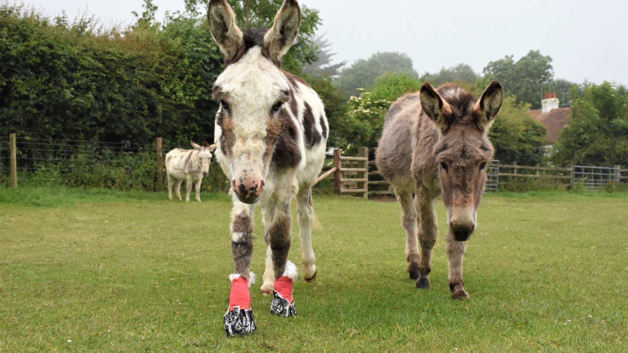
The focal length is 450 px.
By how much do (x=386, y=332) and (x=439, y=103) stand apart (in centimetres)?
199

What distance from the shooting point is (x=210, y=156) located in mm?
15281

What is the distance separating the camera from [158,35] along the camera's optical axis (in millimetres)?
17672

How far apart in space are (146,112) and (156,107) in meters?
0.42

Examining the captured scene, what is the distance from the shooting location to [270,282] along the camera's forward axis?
458 cm

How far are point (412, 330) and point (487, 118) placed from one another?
1.98 m

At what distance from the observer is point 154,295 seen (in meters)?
4.28

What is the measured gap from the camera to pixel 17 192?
11.9m

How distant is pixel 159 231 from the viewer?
27.9ft

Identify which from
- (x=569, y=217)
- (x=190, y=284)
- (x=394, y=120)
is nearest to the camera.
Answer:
(x=190, y=284)

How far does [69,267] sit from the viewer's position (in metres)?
5.38

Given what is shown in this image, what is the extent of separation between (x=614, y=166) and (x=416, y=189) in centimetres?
3428

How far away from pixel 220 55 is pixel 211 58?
41 centimetres

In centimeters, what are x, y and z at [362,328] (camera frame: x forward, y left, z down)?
(329, -36, 112)

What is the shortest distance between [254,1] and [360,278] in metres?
20.7

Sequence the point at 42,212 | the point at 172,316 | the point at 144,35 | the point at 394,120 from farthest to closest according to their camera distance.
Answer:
the point at 144,35 > the point at 42,212 > the point at 394,120 > the point at 172,316

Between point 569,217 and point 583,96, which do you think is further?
point 583,96

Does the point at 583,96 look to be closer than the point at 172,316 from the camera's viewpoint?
No

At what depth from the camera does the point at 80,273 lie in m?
5.06

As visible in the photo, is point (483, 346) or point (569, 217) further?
point (569, 217)

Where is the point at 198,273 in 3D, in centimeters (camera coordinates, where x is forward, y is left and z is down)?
(537, 138, 116)

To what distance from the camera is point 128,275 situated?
5129mm

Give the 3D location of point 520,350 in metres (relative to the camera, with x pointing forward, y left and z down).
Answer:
(2.81, -1.29, 1.09)
